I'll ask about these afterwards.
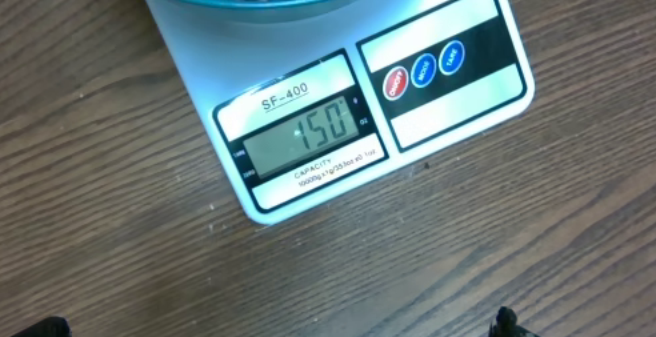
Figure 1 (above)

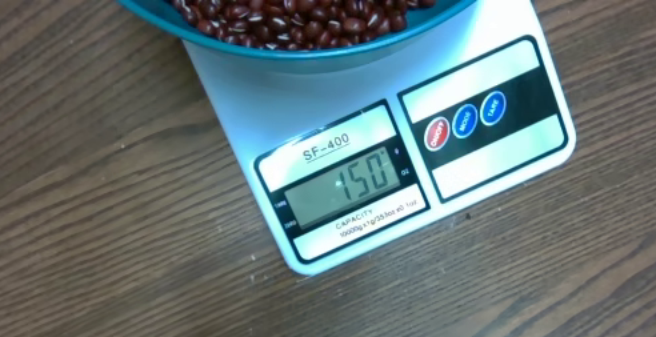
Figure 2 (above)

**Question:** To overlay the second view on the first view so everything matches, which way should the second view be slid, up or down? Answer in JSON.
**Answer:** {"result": "up"}

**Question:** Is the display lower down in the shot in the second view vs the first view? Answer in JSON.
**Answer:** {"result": "yes"}

